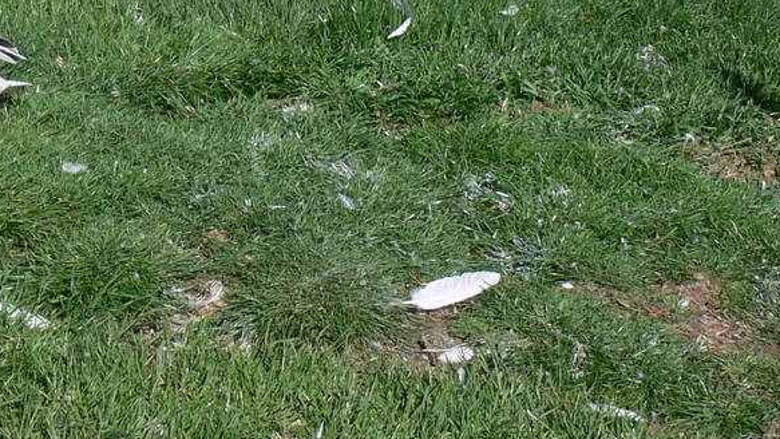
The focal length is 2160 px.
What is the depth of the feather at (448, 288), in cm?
355.0
